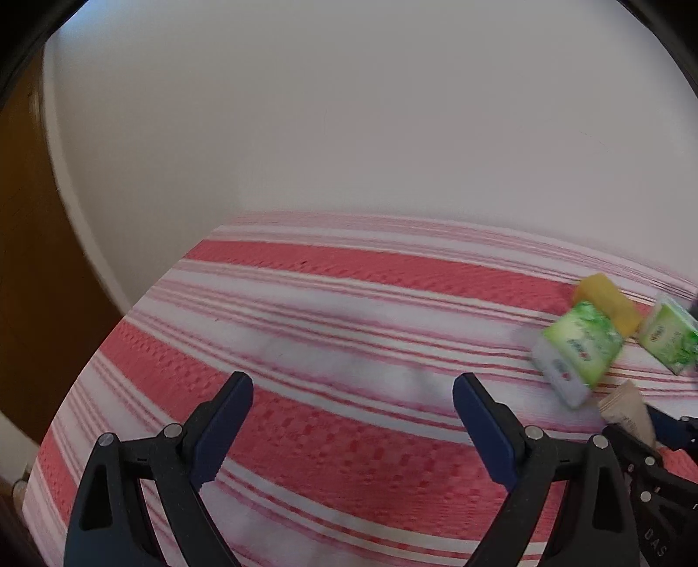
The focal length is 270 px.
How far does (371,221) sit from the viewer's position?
340 millimetres

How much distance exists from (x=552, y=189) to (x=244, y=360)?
0.381 m

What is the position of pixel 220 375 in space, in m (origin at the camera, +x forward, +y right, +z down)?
(0.187, -0.101, 0.062)

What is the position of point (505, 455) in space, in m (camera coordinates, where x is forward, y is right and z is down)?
(0.062, 0.048, 0.049)

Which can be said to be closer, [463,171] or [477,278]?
[477,278]

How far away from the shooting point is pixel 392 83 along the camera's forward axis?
235mm

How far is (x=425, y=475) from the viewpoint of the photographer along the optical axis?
0.121 m

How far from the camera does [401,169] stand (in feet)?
1.006

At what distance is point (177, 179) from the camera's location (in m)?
0.411

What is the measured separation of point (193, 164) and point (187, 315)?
31.1cm

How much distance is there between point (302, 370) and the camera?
0.186 metres

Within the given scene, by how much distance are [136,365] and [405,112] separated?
400 mm

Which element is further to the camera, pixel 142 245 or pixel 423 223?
pixel 142 245

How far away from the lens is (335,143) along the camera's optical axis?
0.309 metres

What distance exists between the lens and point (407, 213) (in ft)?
1.111

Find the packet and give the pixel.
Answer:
(628, 406)

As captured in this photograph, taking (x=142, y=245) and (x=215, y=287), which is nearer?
(x=215, y=287)

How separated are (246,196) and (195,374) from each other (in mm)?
313
